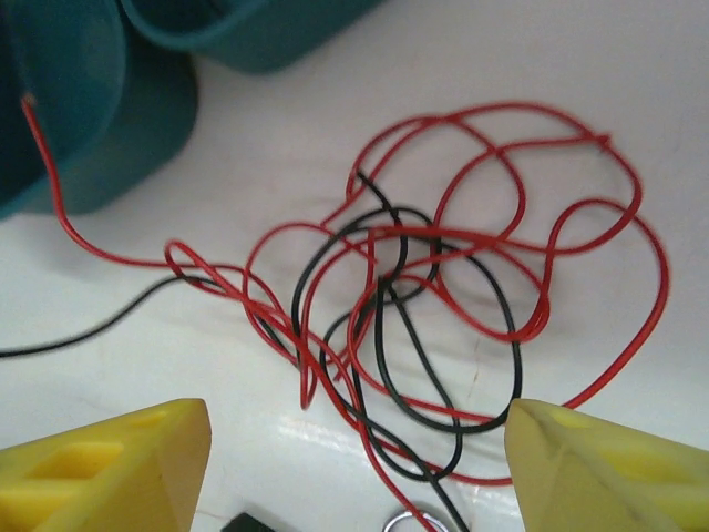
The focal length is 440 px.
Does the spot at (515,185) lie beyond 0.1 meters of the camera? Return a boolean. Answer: True
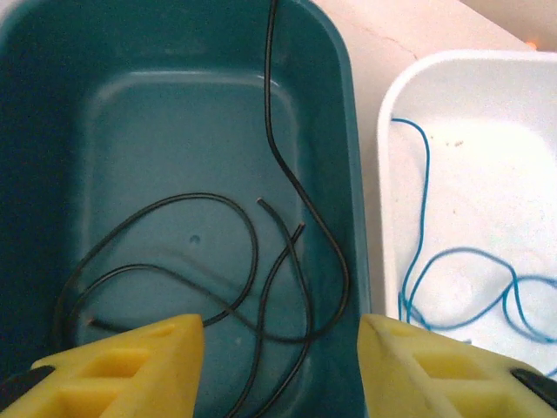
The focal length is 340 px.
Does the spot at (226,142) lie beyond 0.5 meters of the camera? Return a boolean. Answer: False
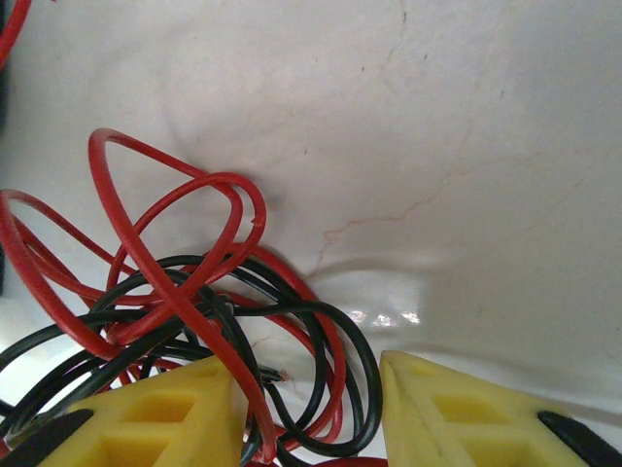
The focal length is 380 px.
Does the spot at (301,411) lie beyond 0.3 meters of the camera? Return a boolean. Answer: False
